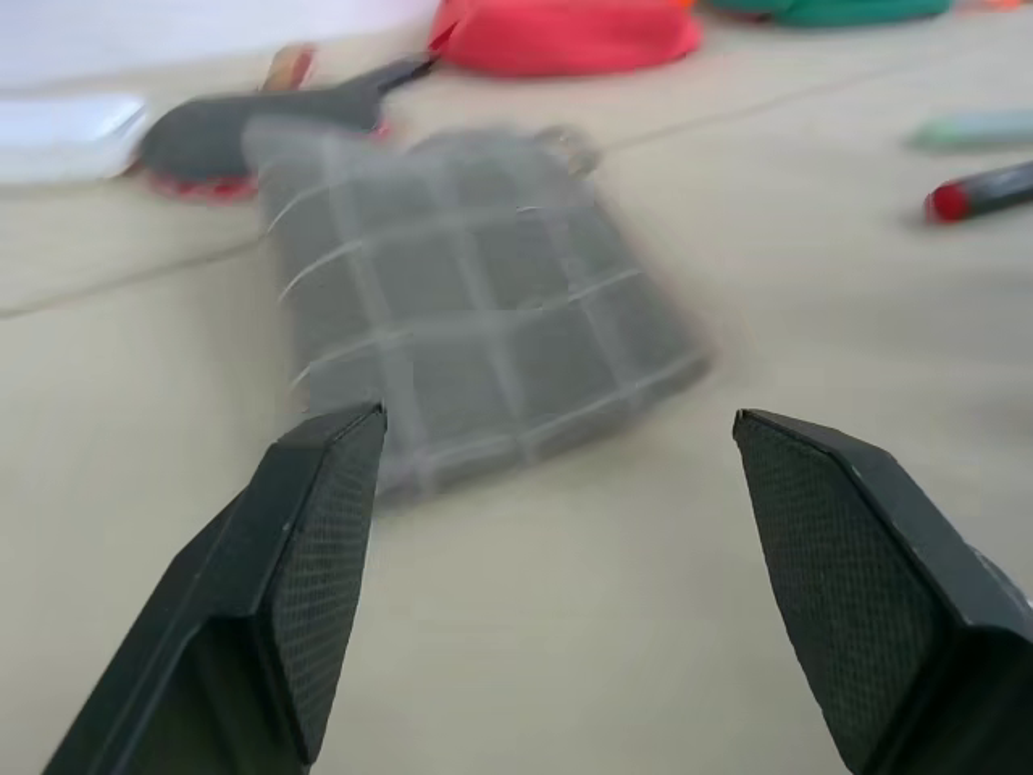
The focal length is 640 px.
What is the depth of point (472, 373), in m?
0.200
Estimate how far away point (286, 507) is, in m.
0.066
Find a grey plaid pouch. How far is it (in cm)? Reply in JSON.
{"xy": [485, 322], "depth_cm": 21.2}
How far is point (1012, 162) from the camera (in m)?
0.343
